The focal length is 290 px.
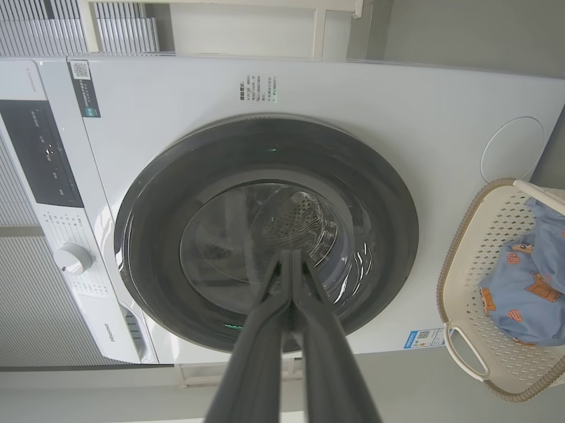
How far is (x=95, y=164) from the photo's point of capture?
1.343ft

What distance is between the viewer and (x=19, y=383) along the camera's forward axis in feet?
5.295

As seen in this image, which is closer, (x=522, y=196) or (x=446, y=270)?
(x=522, y=196)

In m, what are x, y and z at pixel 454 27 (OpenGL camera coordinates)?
(0.415, 0.446, -0.718)

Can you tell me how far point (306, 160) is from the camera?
392 millimetres

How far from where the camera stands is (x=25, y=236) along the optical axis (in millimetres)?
1389

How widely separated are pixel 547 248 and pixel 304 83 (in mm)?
406

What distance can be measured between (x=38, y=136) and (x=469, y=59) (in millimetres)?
833

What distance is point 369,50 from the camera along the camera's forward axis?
3.592 ft

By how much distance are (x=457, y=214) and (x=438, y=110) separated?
0.188 m

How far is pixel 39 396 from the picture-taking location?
1542 millimetres

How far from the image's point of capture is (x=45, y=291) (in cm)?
150.6

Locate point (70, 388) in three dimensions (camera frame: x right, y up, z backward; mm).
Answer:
(-1292, -1075, -1635)

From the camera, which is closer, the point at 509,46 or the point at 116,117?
the point at 116,117

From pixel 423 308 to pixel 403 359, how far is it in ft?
1.471

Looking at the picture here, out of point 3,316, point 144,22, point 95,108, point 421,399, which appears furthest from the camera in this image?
point 3,316

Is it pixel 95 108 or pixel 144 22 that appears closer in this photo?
pixel 95 108

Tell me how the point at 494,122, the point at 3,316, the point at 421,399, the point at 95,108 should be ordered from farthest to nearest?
1. the point at 3,316
2. the point at 421,399
3. the point at 494,122
4. the point at 95,108

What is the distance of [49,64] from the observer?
1.155 feet

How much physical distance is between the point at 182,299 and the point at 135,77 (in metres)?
0.354

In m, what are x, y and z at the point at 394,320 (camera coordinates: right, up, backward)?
(0.240, -0.236, -0.608)

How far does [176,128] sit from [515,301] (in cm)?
56.5

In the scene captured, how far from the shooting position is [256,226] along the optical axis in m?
0.515
